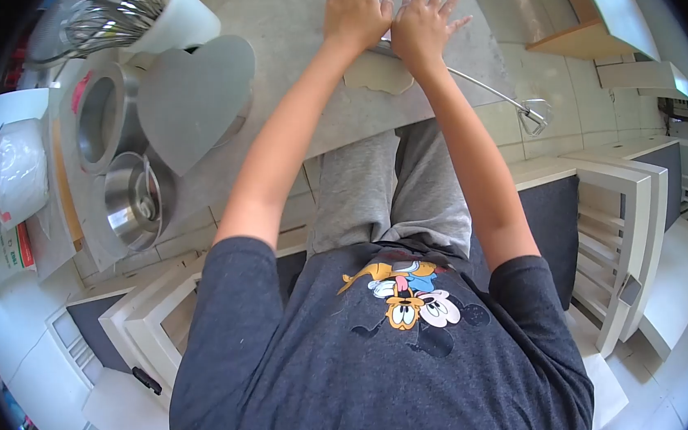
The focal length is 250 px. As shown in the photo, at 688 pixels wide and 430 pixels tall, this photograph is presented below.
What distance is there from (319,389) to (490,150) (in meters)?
0.267

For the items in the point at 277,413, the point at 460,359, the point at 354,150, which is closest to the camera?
the point at 277,413

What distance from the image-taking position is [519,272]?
18.7cm

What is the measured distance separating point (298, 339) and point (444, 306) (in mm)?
130

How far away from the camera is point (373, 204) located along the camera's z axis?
0.380 m

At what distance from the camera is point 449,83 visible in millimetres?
243

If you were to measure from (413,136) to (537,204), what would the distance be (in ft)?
1.342

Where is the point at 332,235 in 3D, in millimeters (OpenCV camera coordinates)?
(-18, 33, 402)

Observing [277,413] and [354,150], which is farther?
[354,150]

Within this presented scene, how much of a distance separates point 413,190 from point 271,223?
296 millimetres

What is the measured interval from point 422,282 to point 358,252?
0.434 feet

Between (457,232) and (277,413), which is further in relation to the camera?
(457,232)

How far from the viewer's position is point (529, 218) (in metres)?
0.527

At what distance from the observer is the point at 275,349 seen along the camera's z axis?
0.169 m

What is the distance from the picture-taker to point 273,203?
229mm

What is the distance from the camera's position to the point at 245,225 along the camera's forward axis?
0.683ft

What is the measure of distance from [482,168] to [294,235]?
62.3cm

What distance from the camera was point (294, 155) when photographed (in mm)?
246

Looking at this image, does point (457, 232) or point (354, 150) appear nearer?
point (354, 150)

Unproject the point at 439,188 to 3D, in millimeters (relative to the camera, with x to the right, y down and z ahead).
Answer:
(168, -48, 422)

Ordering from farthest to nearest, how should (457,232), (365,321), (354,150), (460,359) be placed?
(457,232)
(354,150)
(365,321)
(460,359)

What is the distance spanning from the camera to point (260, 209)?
21.6 cm

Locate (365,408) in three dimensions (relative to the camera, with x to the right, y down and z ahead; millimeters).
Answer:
(13, 123, 125)
